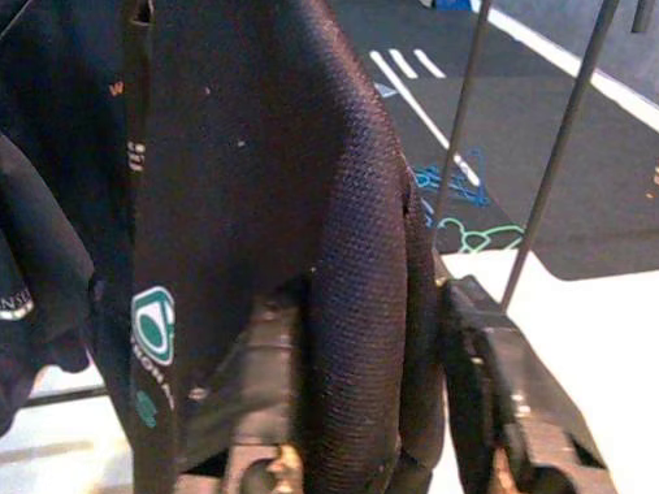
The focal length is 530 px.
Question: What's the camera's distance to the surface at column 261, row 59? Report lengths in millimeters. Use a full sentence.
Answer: The distance from the camera to the surface at column 261, row 59 is 98 millimeters.

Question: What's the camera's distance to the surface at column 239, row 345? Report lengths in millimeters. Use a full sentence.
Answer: The distance from the camera to the surface at column 239, row 345 is 76 millimeters.

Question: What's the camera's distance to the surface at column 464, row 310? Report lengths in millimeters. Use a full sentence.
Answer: The distance from the camera to the surface at column 464, row 310 is 85 millimeters.

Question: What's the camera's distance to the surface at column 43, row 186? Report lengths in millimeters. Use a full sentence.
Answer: The distance from the camera to the surface at column 43, row 186 is 377 millimeters.

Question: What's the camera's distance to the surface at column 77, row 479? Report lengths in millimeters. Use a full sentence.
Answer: The distance from the camera to the surface at column 77, row 479 is 814 millimeters.

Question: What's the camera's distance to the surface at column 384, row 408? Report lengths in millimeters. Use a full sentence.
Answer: The distance from the camera to the surface at column 384, row 408 is 80 millimeters.

